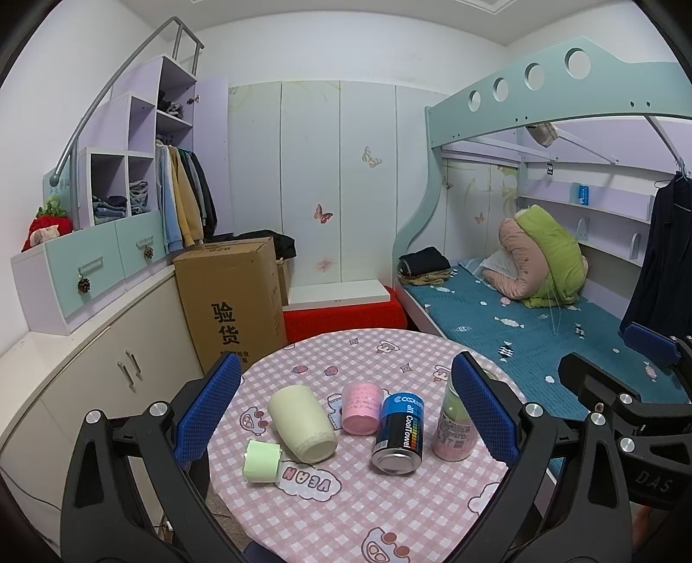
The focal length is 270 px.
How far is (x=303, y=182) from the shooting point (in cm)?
166.7

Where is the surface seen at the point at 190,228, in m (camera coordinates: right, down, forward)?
(-0.806, -0.261, 1.191)

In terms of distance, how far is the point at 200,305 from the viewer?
1095mm

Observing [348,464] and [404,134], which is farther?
[404,134]

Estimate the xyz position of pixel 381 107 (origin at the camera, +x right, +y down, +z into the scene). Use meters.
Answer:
(0.246, -1.184, 1.555)

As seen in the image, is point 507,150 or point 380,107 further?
point 507,150

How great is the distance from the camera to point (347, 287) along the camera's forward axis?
182.7 cm

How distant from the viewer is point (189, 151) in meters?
1.292

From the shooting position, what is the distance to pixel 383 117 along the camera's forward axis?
1.581 meters

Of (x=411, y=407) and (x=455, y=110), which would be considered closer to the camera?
(x=411, y=407)

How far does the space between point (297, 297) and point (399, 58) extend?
1.903 metres

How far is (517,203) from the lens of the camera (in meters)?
1.872

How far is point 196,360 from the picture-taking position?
1.175 meters

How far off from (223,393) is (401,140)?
74.81 inches

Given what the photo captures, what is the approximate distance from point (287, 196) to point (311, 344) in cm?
130.8

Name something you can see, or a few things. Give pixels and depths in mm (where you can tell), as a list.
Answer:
- pale cream cup (302, 423): 312 mm
- cardboard box (234, 299): 1105 mm
- small green roll (261, 460): 262 mm
- bunk bed (539, 319): 1137 mm
- round pink checked table (358, 512)

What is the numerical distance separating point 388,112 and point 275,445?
1.914 m

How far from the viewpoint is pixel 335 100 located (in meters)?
1.505
